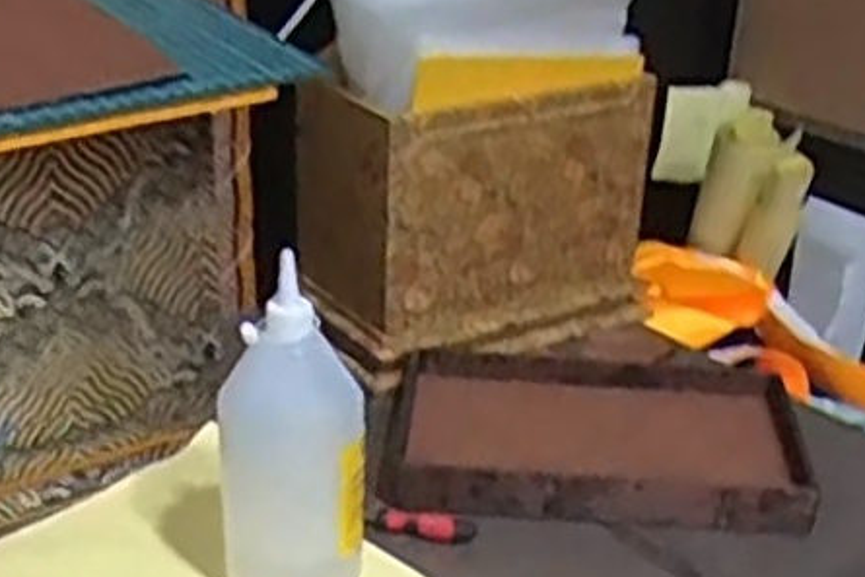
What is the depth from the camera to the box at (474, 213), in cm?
100.1
